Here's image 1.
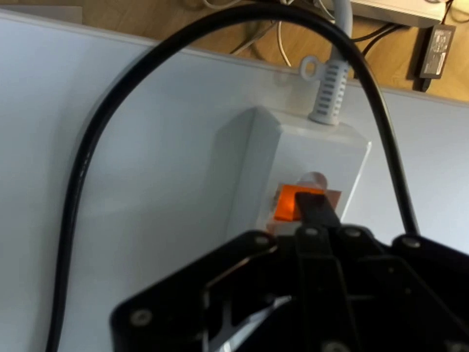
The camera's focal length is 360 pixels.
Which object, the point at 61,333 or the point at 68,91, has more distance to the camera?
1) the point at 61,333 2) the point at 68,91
1) the point at 61,333
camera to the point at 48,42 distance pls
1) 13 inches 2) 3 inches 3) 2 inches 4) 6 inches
4) 6 inches
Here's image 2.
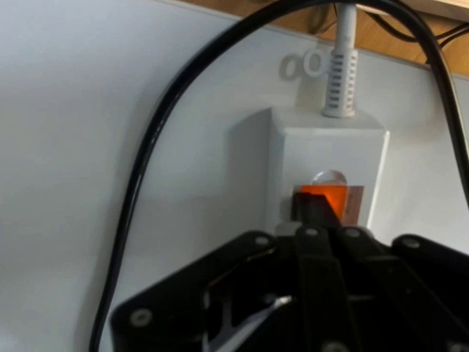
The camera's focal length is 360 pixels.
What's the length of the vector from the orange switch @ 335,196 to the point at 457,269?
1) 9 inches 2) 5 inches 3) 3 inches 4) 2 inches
3) 3 inches
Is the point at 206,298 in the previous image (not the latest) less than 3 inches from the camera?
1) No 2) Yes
1) No
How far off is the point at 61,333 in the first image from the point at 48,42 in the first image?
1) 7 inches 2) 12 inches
1) 7 inches
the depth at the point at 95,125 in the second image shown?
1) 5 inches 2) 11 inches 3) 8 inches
3) 8 inches
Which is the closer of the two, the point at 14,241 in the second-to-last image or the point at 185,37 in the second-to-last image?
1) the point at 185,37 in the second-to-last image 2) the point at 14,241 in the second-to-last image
1) the point at 185,37 in the second-to-last image
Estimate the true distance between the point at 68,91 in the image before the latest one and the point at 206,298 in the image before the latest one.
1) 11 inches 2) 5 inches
2) 5 inches
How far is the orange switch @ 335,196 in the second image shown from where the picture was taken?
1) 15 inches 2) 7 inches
2) 7 inches
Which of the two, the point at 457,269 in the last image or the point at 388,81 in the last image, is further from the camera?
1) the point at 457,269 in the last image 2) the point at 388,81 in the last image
2) the point at 388,81 in the last image
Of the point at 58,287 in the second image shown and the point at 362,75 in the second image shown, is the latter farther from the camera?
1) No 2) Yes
1) No
